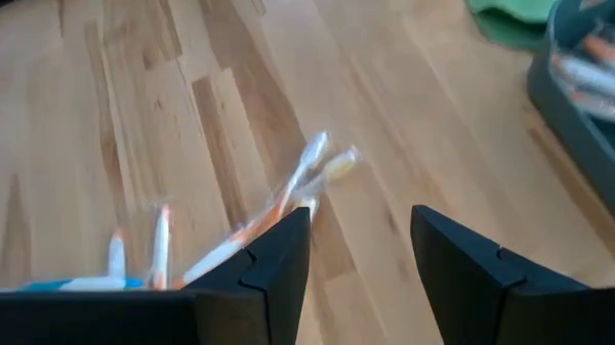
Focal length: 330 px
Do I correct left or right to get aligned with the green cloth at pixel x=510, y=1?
For the green cloth at pixel x=510, y=1, it's right.
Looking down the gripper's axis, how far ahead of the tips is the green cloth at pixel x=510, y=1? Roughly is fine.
23 cm along the approach axis.
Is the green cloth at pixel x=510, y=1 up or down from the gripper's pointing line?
You'd move up.
